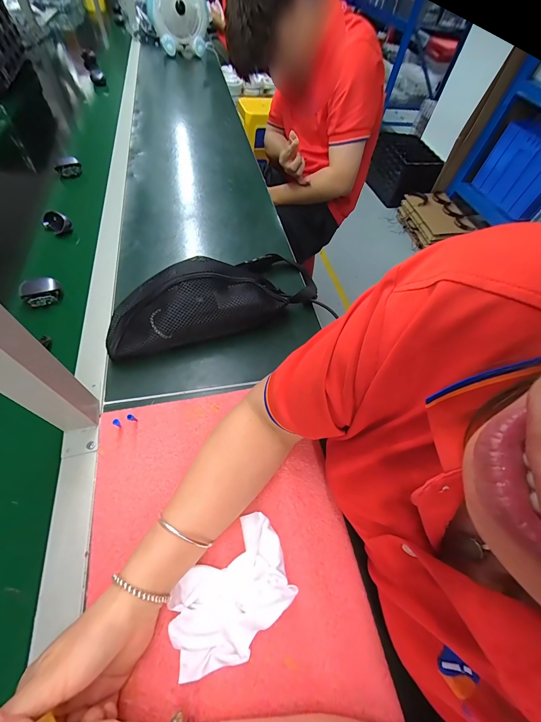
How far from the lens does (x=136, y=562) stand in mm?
237

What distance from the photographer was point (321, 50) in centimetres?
57.4

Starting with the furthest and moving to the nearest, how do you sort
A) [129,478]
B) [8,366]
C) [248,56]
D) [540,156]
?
[540,156] → [248,56] → [129,478] → [8,366]

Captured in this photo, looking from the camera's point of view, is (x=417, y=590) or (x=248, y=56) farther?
(x=248, y=56)

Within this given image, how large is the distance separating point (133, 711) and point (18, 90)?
1598 millimetres

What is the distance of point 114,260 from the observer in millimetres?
522

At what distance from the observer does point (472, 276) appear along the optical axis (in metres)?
0.141

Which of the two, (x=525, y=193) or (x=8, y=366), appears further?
(x=525, y=193)

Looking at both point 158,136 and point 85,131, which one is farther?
point 85,131

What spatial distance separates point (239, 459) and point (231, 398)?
10.9 centimetres

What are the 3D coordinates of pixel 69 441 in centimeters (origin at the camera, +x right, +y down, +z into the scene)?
(-24.9, 10.0, 34.4)

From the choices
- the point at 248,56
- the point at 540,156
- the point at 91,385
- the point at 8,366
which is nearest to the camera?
the point at 8,366

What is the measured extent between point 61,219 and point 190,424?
0.487 meters

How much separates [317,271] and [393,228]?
3.048 ft

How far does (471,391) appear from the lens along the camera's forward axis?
150 millimetres

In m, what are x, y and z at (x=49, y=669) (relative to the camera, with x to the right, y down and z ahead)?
(-0.150, 0.210, 0.189)

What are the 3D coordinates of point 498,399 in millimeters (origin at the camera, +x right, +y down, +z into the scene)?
(120, 20, 146)

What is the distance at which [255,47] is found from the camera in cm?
60.8

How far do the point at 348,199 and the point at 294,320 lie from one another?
2.234ft

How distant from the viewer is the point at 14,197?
2.515 ft

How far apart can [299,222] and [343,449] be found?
82.0 cm

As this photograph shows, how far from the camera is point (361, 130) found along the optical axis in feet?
2.470

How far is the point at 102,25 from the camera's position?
1635 mm
